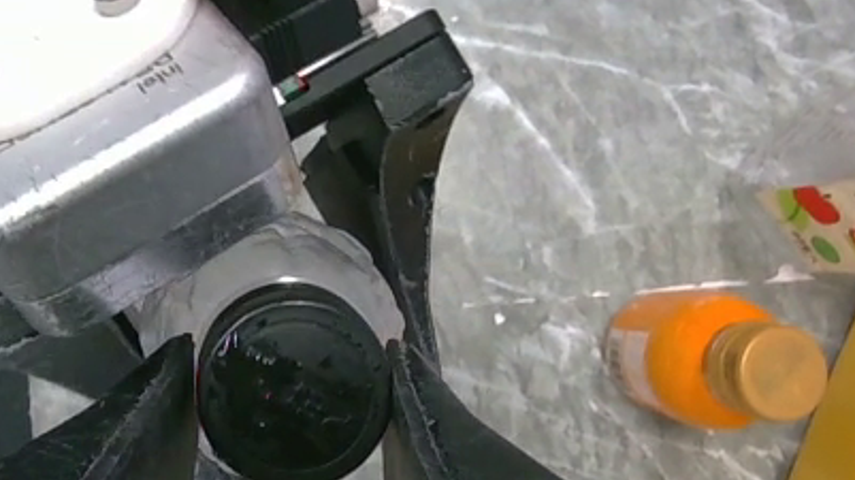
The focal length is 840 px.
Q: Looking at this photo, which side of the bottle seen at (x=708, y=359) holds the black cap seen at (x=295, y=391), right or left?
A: left
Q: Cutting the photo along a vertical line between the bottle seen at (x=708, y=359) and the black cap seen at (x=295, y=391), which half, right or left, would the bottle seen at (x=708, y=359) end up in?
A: right
